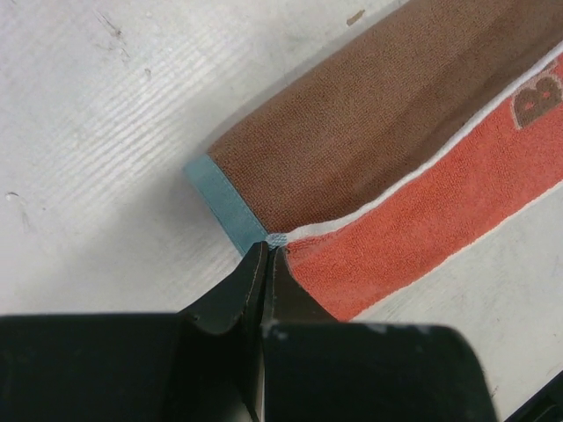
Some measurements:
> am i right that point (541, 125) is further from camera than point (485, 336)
Nope
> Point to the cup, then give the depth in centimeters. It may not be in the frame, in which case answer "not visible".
not visible
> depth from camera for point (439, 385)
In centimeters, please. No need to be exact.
3
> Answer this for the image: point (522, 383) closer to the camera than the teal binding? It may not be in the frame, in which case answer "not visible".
Nope
